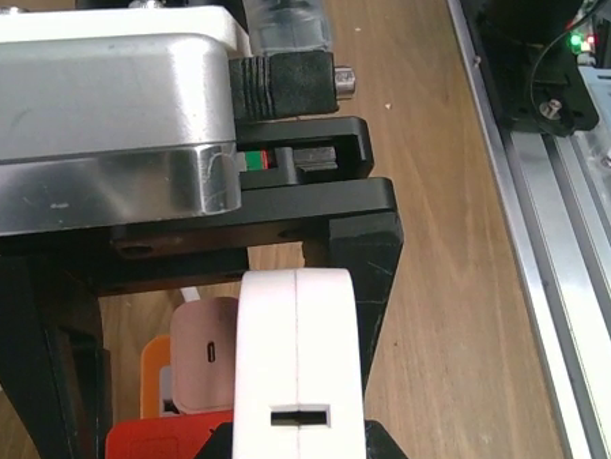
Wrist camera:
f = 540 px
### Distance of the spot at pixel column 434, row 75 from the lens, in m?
From where the picture was taken, the spot at pixel column 434, row 75 is about 0.391 m away.

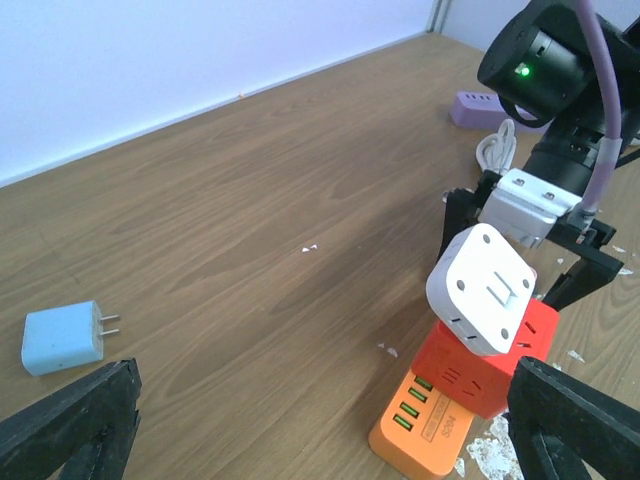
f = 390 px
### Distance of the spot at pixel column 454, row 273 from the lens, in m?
From where the picture was taken, the spot at pixel column 454, row 273 is about 0.201 m away.

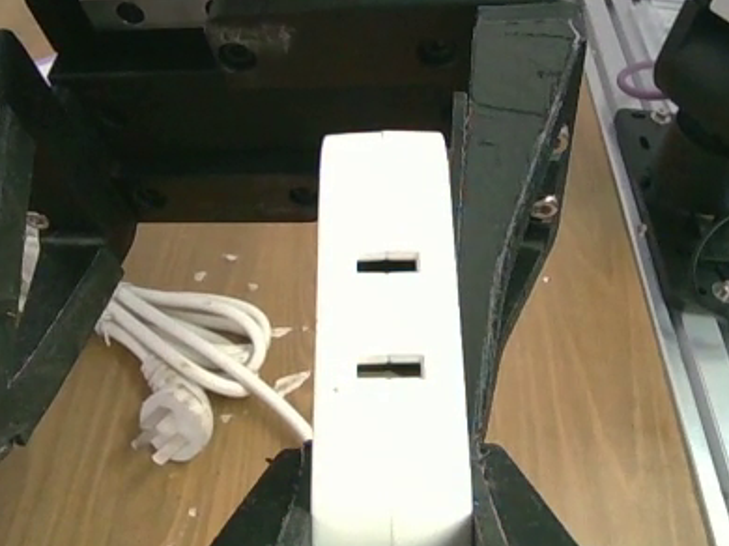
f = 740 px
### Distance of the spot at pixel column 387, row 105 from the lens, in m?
From where the picture was taken, the spot at pixel column 387, row 105 is about 0.158 m away.

